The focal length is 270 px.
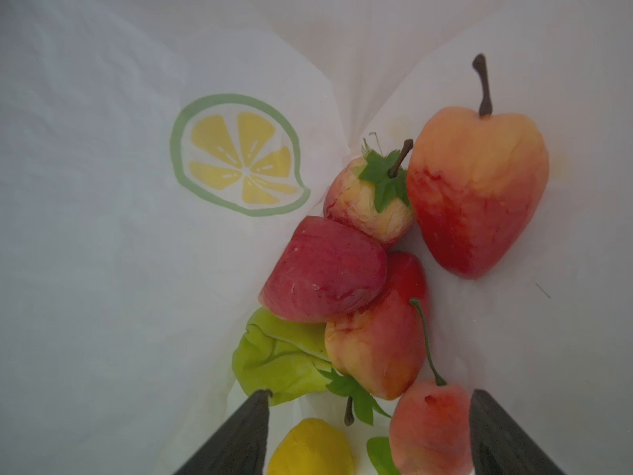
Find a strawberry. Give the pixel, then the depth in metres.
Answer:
[368,201], 0.138 metres

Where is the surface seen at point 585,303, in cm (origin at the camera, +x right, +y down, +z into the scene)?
(10.4, 2.4, 9.2)

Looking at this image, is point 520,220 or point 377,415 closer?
point 520,220

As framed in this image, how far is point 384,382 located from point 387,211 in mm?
79

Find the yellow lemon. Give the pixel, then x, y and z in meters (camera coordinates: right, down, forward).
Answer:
[310, 448], at (-0.002, 0.114, 0.154)

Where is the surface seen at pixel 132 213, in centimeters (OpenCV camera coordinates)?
(-18.0, -2.3, 28.7)

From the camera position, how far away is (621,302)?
85 mm

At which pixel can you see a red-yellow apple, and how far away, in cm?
(474, 193), 9.7 cm

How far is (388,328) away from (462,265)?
4.4cm

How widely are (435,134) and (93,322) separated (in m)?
0.361

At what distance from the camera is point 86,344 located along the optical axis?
0.996ft

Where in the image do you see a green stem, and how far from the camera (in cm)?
(426, 336), 13.2 cm

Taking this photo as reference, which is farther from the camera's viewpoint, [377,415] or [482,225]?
[377,415]

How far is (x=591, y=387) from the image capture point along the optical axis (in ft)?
0.285

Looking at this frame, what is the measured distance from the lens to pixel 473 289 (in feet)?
0.407

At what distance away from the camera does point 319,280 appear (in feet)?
0.407

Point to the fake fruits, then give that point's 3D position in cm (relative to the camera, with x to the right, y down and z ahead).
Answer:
(368, 288), at (2.5, 2.3, 12.4)

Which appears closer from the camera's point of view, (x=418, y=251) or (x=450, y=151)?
(x=450, y=151)

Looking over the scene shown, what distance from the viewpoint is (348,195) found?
0.471 feet

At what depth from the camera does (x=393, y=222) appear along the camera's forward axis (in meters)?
0.138

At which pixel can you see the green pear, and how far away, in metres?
(274, 357), 0.155 metres

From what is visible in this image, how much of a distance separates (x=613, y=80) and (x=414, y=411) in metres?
0.157

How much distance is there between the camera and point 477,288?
12.3 centimetres
